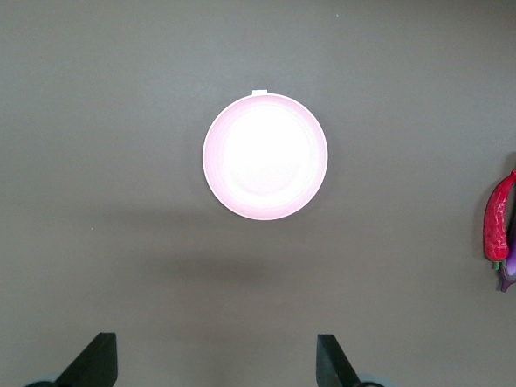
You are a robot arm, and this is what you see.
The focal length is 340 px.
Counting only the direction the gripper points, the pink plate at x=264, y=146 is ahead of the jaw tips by 0.396 metres.
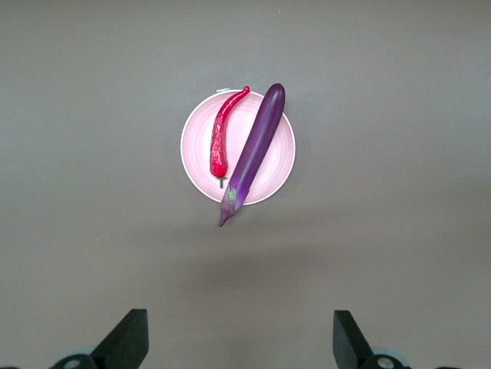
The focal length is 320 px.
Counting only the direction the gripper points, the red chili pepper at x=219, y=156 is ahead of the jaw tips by 0.381 metres.
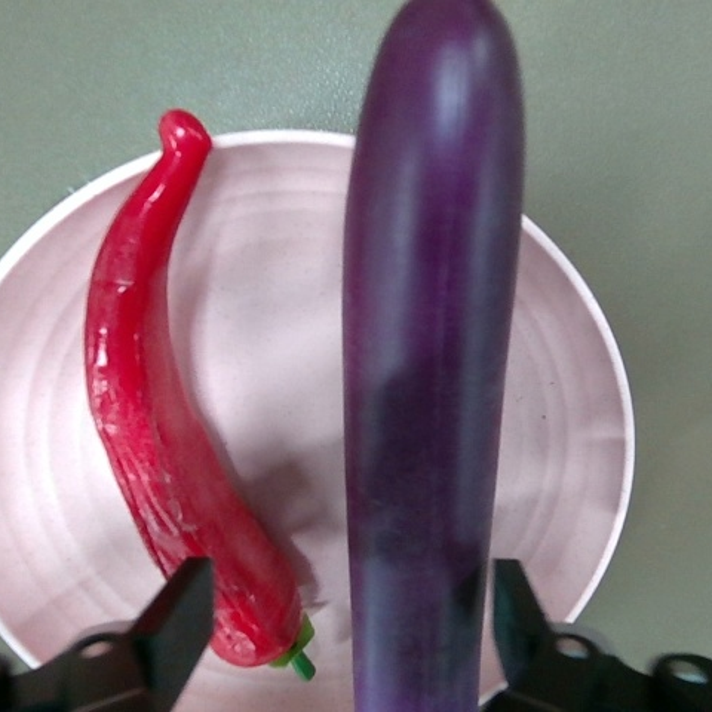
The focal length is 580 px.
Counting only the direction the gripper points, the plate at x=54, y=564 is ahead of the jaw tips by 0.009 metres.
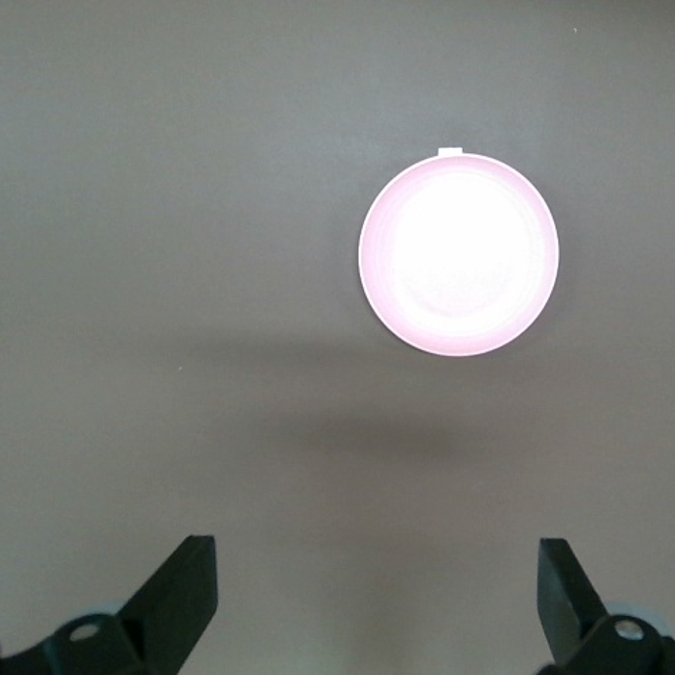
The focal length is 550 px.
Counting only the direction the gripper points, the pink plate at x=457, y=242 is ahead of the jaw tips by 0.400 metres.
